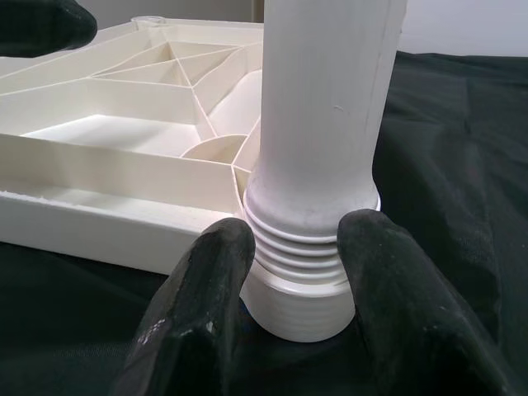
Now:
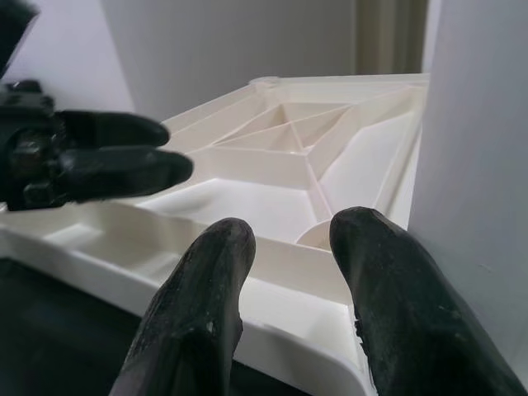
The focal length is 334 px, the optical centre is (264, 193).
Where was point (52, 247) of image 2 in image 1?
out of view
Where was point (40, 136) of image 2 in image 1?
out of view
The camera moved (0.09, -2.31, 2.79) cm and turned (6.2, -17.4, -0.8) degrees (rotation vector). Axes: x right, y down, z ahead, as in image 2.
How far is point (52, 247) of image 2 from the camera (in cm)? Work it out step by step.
Same point in image 1: out of view, so can't triangulate
Estimated depth ~ 20.9 cm
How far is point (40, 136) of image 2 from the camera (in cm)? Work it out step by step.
Same point in image 1: out of view, so can't triangulate
Estimated depth ~ 15.0 cm
